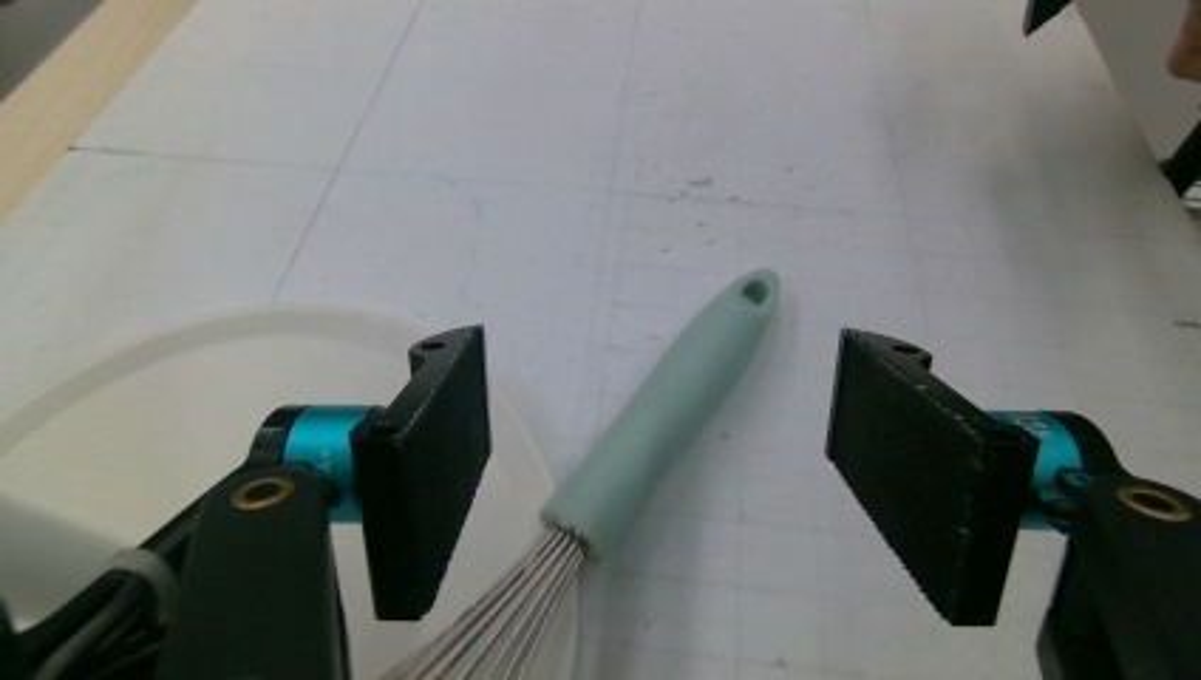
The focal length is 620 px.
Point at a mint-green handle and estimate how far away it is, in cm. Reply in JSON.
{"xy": [593, 505], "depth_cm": 17.5}
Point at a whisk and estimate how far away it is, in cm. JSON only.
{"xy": [485, 647], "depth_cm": 16.0}
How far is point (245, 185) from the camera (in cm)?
27.2
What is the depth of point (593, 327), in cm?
23.3
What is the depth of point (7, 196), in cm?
26.8
